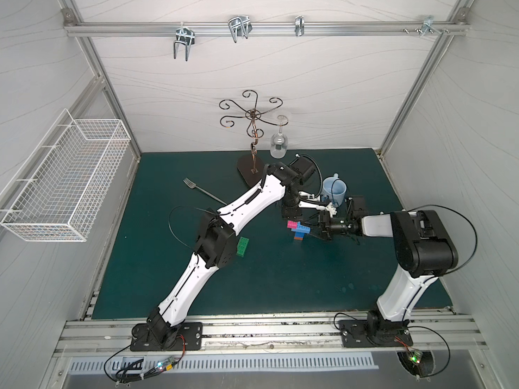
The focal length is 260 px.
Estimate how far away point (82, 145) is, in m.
0.81
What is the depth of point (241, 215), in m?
0.59
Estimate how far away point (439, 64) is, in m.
0.92
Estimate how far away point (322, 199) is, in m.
0.80
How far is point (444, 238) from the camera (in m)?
0.53
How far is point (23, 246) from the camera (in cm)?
63.5
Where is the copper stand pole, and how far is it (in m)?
(253, 116), 0.916 m
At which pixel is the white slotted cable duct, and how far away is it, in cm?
(121, 364), 71.7 cm
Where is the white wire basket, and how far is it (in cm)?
(60, 189), 69.9 cm
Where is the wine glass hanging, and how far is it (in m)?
(279, 144), 1.001 m
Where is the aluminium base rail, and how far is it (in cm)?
(433, 330), 68.1 cm
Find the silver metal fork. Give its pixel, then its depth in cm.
(189, 183), 113.3 cm
